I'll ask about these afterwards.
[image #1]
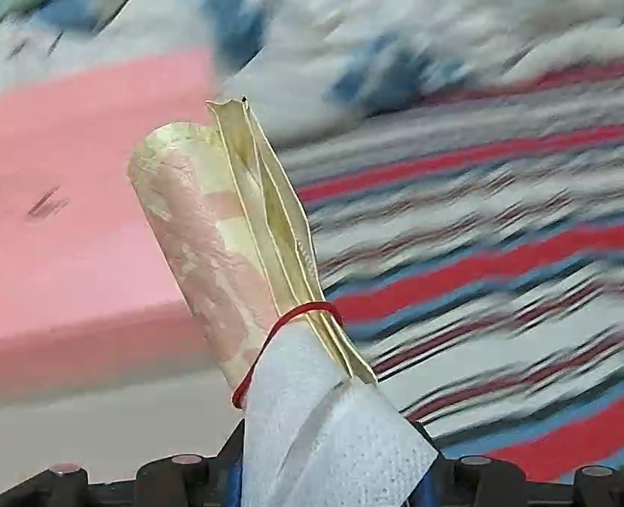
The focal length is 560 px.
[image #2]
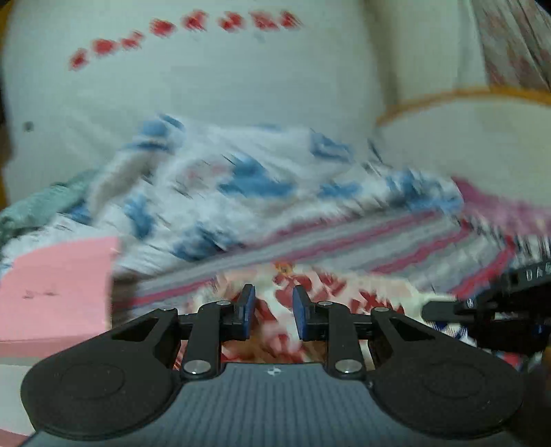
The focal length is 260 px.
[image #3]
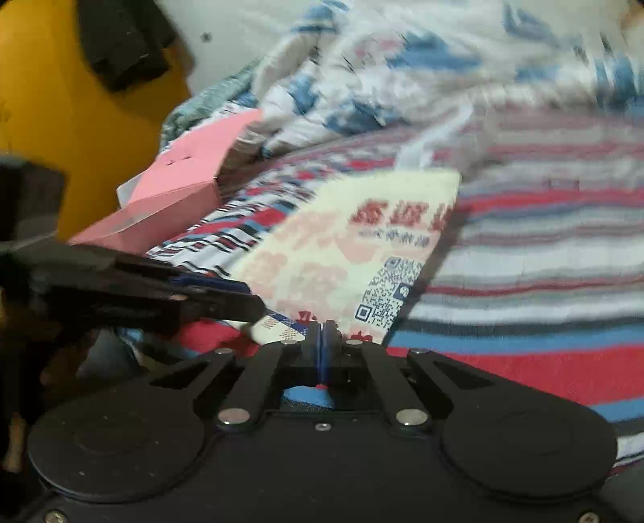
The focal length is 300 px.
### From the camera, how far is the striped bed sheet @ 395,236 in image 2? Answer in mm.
Approximately 617 millimetres.

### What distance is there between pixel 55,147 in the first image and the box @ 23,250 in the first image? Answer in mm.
Approximately 102 millimetres.

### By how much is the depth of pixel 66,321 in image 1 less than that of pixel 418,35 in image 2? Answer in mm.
637 millimetres.

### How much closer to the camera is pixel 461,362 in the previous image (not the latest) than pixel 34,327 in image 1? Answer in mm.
300 millimetres.

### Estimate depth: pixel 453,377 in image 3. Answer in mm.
Approximately 75 millimetres.

